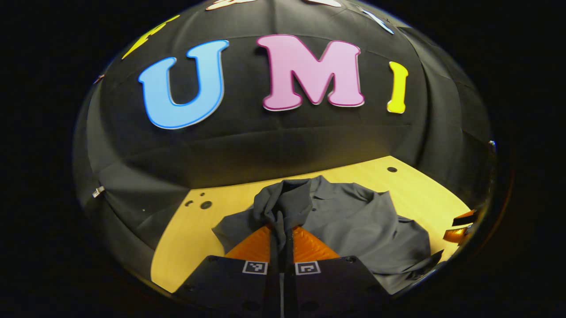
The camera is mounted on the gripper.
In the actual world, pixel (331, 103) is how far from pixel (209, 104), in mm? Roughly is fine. about 377 millimetres
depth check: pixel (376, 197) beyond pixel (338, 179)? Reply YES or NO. NO
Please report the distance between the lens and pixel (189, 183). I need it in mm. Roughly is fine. about 538 millimetres
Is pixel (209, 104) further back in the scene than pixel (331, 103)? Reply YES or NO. NO
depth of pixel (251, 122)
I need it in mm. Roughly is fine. about 414 millimetres
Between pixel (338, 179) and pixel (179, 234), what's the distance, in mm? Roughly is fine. about 650 millimetres
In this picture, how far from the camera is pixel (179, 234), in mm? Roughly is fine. about 326 millimetres
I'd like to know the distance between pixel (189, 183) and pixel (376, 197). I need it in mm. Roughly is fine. about 741 millimetres
